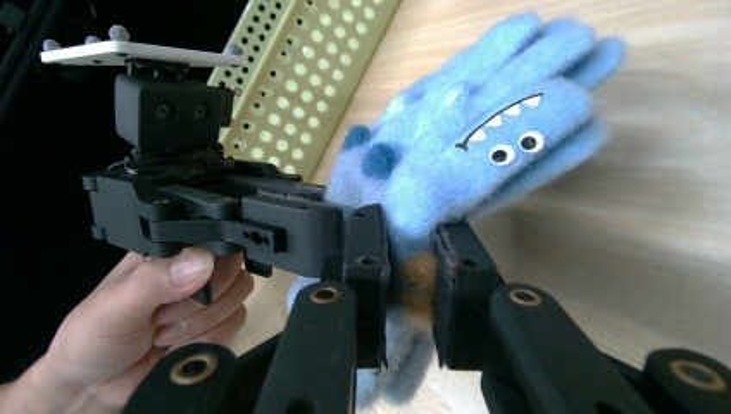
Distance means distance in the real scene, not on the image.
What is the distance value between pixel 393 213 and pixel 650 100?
11.7 centimetres

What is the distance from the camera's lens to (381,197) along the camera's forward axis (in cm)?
10.6

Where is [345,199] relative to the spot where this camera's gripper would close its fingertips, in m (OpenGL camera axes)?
(-0.015, 0.009, -0.007)

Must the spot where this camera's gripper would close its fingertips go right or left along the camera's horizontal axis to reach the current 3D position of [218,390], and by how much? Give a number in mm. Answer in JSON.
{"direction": "left", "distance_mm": 28}

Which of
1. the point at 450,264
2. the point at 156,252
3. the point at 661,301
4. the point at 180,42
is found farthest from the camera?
the point at 180,42

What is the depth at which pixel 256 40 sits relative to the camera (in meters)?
0.456

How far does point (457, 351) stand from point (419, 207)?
0.112ft

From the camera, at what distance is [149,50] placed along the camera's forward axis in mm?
157

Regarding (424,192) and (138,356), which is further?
(138,356)

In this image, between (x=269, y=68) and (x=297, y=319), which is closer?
(x=297, y=319)

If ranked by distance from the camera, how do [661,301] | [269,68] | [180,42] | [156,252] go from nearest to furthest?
[661,301] → [156,252] → [269,68] → [180,42]

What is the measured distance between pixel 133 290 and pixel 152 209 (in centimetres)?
4.4

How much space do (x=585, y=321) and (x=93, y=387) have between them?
0.221 meters

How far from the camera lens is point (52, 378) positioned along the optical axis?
7.13 inches

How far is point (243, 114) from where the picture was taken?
0.918 ft

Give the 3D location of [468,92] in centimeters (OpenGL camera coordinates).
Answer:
(2.7, 3.0, -9.9)

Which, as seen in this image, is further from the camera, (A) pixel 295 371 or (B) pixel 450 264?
(B) pixel 450 264

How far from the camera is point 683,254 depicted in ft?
0.379

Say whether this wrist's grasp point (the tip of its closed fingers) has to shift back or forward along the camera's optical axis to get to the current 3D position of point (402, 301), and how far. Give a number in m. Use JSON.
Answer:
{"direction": "back", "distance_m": 0.020}

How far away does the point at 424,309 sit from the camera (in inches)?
3.56

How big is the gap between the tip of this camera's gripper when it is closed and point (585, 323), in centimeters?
7.7

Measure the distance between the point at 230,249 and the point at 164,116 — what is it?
0.265 ft

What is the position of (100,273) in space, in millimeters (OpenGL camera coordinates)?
(-668, -169, -941)

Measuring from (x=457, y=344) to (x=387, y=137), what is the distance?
7.0 cm

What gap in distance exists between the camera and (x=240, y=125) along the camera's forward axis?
0.922 feet

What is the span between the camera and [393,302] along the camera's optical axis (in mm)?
93

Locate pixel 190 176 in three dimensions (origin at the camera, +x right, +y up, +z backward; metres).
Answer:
(-0.081, 0.014, -0.173)
